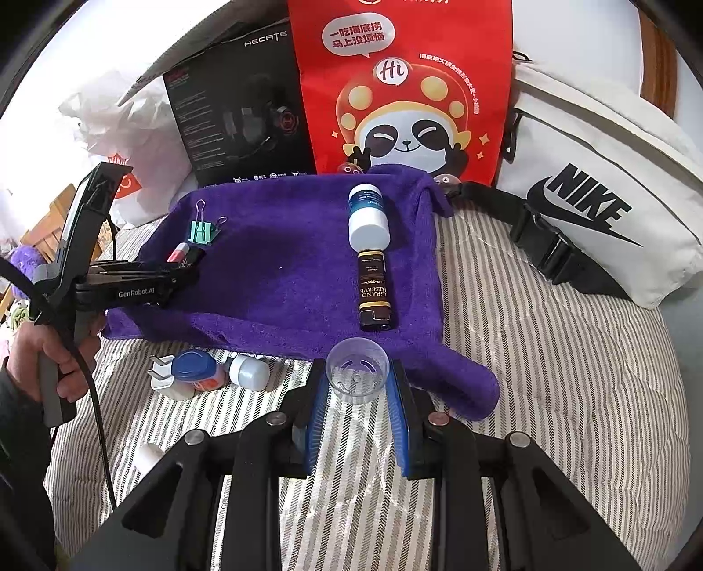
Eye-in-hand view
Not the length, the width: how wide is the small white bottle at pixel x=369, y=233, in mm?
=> 33
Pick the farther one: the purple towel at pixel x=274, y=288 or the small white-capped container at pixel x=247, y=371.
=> purple towel
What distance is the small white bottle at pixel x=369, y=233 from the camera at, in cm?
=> 22.6
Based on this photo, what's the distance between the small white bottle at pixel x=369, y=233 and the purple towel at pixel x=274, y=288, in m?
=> 0.096
